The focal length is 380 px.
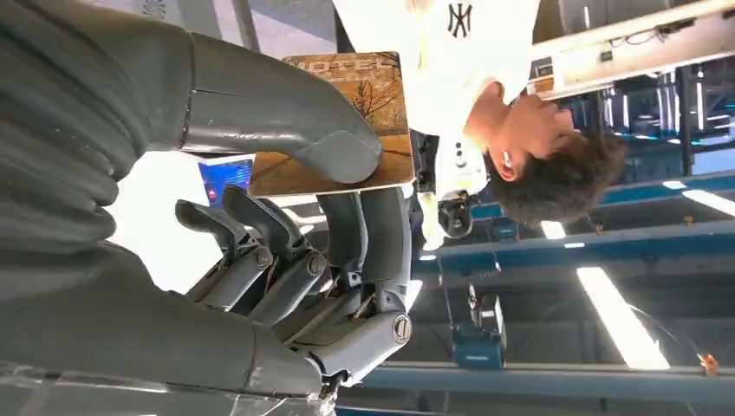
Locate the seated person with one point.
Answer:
(485, 96)

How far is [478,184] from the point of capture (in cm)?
191.9

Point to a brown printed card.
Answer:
(381,108)
